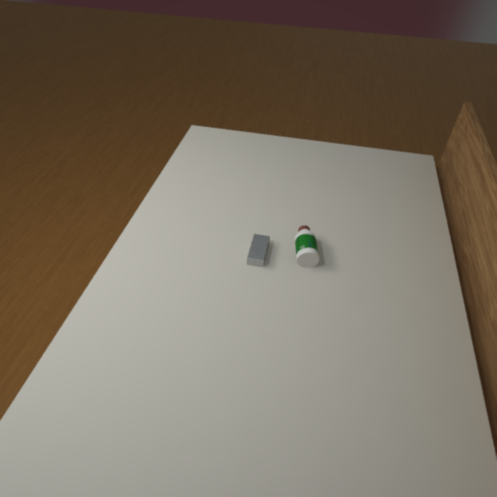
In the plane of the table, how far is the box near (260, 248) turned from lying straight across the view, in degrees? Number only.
78
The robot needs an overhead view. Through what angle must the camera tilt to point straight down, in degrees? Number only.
45
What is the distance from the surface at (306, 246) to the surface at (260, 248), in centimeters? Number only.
11
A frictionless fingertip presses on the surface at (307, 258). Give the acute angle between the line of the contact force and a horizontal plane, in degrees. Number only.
0
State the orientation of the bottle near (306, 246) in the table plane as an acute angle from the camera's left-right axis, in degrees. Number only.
89
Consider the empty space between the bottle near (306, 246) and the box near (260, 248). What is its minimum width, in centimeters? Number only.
6
